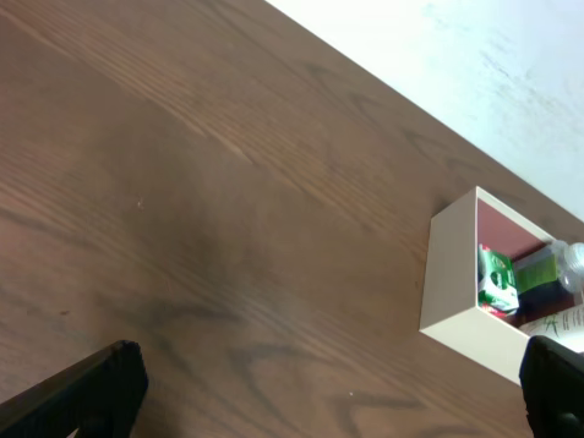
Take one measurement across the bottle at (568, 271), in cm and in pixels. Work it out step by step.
True size ≈ 7.2 cm
Opposite edges: (554, 241), (579, 292)
Size in the image = √((579 − 554)² + (292 − 241)²) = 57 px
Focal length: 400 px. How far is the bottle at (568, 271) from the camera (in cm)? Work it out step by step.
Depth = focal length × true size / size in the image = 400 × 7.2 / 57 = 50.5 cm
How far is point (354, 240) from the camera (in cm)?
49.9
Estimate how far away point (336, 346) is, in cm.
41.3
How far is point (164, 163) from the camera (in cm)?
42.1
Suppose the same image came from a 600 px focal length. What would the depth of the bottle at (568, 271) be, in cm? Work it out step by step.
Depth = focal length × true size / size in the image = 600 × 7.2 / 57 = 75.8 cm
